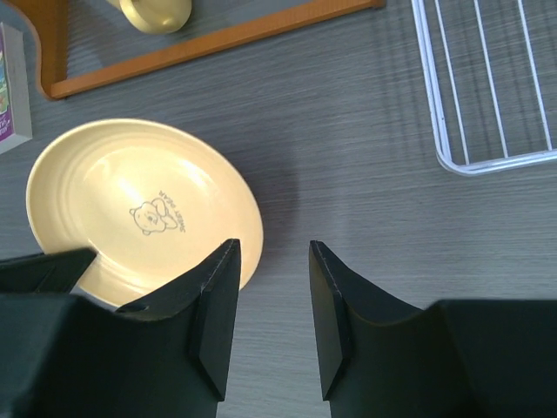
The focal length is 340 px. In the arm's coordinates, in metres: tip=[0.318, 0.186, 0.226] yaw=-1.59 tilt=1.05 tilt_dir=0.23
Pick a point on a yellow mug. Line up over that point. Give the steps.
Yellow mug: at (153, 16)
Spot straight below the gripper: (361, 251)
Gap right in the picture ~ -0.207 m
Gap up in the picture ~ 0.259 m
Picture right, in the arm's axes = (cos(yaw), sin(yaw)) = (cos(-1.59), sin(-1.59)) = (-0.019, -1.000)
Picture up, in the arm's axes = (-sin(yaw), cos(yaw)) = (1.000, -0.019)
Move = gap right * picture right + gap up * picture up = -0.207 * (-0.019, -1.000) + 0.259 * (1.000, -0.019) = (0.263, 0.202) m
Target = tip + move = (0.318, 0.186) + (0.263, 0.202) = (0.581, 0.388) m
Length of the move = sqrt(0.263**2 + 0.202**2) = 0.332 m
Lined up already (within 0.02 m)? 0.332 >= 0.02, so no
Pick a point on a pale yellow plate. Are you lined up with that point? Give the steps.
Pale yellow plate: at (132, 189)
Spot straight below the gripper: (361, 251)
Gap right in the picture ~ -0.172 m
Gap up in the picture ~ 0.053 m
Picture right, in the arm's axes = (cos(yaw), sin(yaw)) = (cos(-1.59), sin(-1.59)) = (-0.019, -1.000)
Picture up, in the arm's axes = (-sin(yaw), cos(yaw)) = (1.000, -0.019)
Move = gap right * picture right + gap up * picture up = -0.172 * (-0.019, -1.000) + 0.053 * (1.000, -0.019) = (0.056, 0.171) m
Target = tip + move = (0.318, 0.186) + (0.056, 0.171) = (0.374, 0.357) m
Length of the move = sqrt(0.056**2 + 0.171**2) = 0.180 m
Lined up (within 0.02 m)? 0.180 >= 0.02, so no
